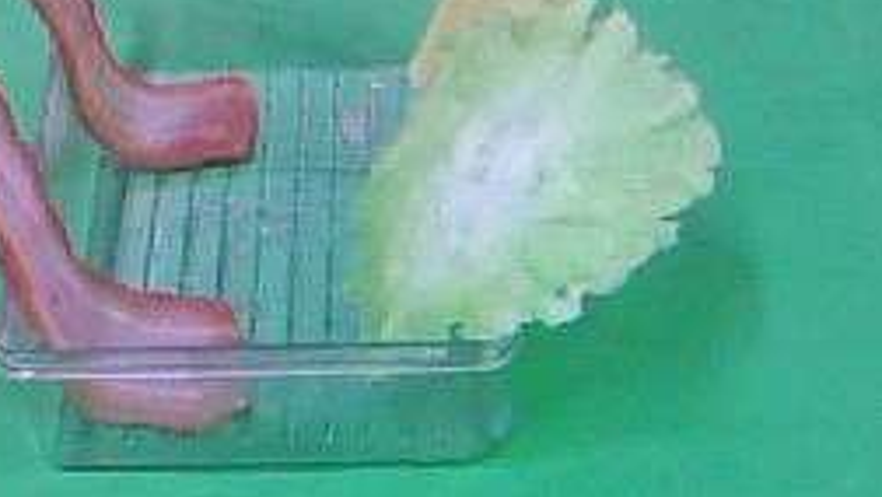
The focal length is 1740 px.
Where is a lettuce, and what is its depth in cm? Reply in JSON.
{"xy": [554, 148], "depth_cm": 45.0}
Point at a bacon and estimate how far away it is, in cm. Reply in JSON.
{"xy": [159, 124], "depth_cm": 54.1}
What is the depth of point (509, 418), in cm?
46.2
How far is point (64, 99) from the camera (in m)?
0.527
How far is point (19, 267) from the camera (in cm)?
44.8
